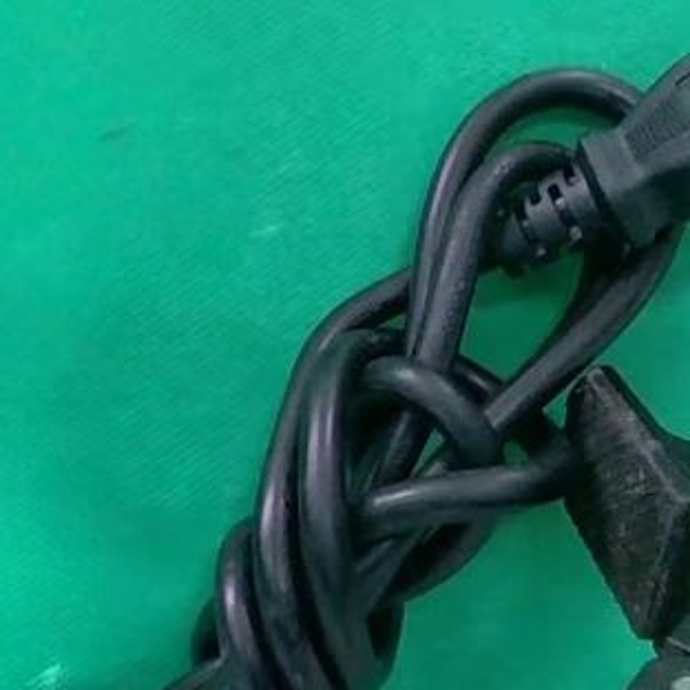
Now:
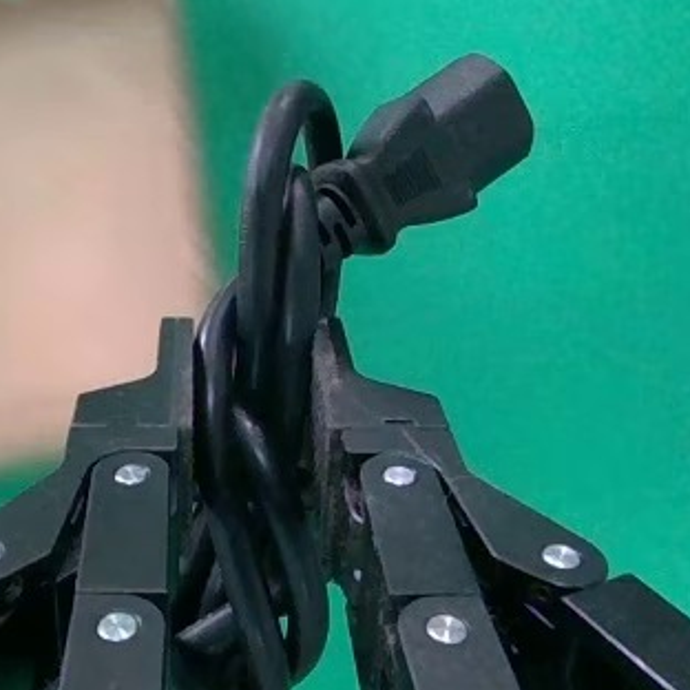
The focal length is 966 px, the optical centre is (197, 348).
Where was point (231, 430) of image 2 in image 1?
moved
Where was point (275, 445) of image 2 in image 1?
moved
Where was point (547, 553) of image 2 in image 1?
on the gripper
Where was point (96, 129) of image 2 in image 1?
out of view
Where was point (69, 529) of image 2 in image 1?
on the gripper
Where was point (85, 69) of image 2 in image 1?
out of view
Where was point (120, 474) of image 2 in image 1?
on the gripper
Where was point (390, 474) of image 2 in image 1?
on the gripper
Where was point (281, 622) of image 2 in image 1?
on the gripper
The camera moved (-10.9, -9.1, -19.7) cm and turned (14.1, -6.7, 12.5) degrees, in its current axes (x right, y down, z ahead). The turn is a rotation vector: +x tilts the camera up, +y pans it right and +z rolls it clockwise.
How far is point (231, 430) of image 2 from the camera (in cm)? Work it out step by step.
Same point in image 1: it moved, so can't triangulate
Estimated depth ~ 15.4 cm
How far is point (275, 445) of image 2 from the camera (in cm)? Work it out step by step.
Same point in image 1: it moved, so can't triangulate
Estimated depth ~ 15.6 cm
